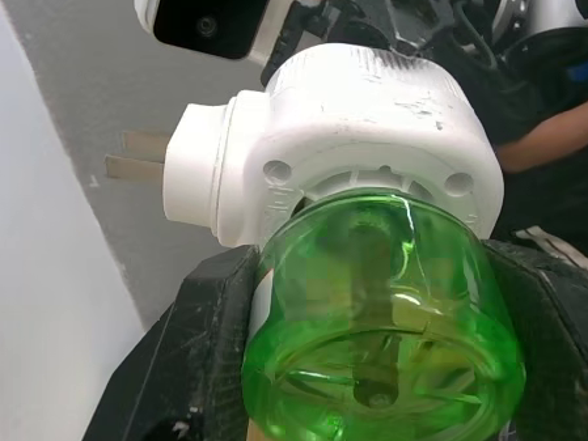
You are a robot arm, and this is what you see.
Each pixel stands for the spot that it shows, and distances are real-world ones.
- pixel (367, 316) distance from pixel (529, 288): 0.025 m.
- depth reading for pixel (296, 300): 0.075 m.
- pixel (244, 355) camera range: 0.077 m.
